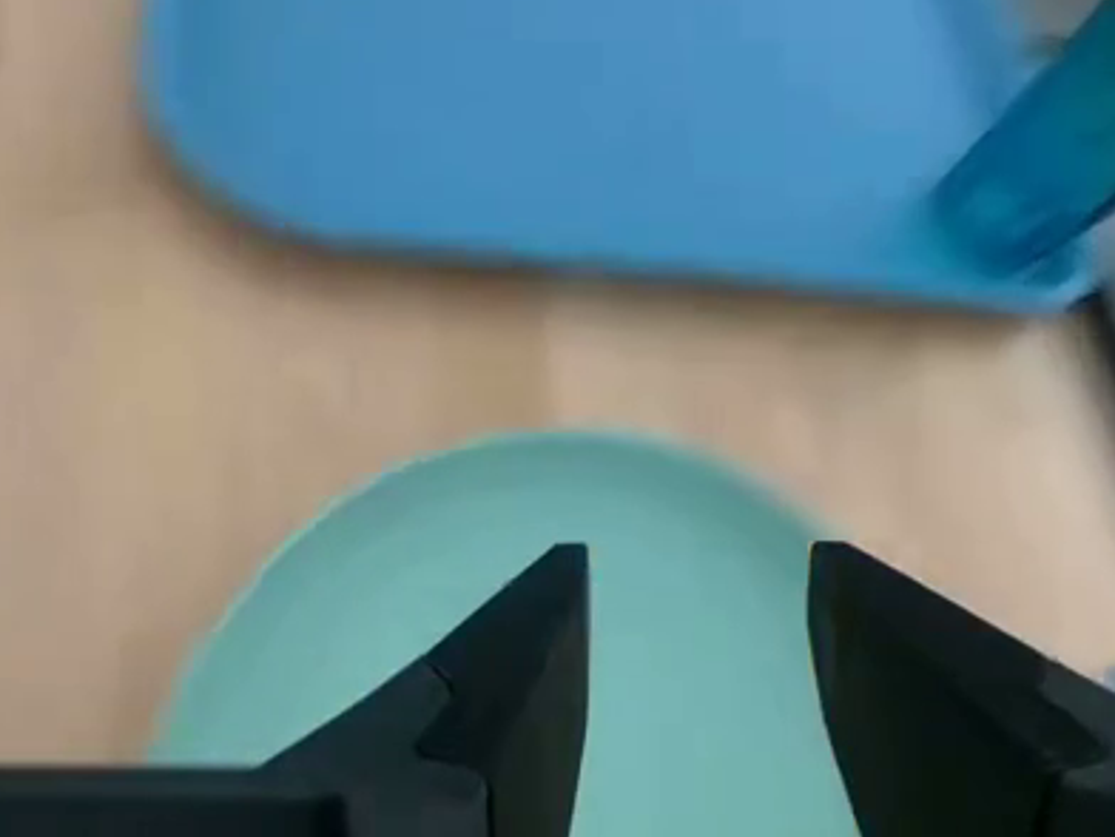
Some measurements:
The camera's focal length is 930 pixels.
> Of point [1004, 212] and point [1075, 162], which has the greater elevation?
Point [1075, 162]
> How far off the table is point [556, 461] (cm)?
Approx. 2cm
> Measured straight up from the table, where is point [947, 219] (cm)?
Approx. 0cm
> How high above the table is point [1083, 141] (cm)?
Approx. 7cm
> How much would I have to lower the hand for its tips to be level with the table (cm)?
Approx. 18cm
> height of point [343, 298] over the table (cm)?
Approx. 0cm
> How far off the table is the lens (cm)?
Approx. 27cm
